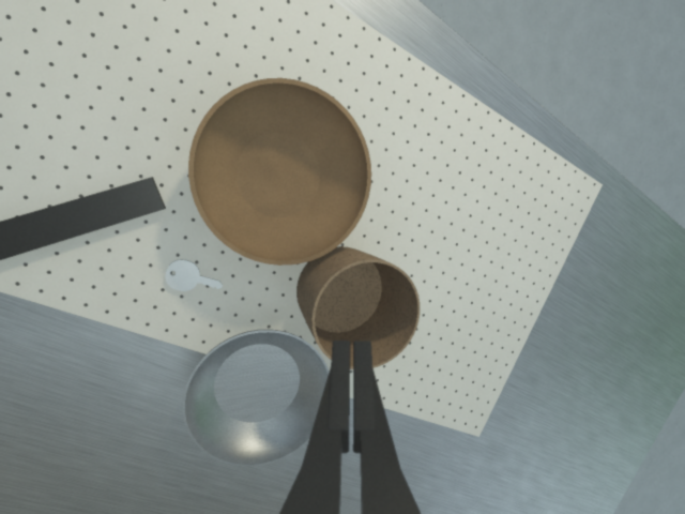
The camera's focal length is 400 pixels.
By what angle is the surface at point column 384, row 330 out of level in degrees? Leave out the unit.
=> 88
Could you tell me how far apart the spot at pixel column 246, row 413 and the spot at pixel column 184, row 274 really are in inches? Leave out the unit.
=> 5.2
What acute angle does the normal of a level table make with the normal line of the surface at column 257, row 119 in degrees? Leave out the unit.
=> 35
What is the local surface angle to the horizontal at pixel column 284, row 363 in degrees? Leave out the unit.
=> 0
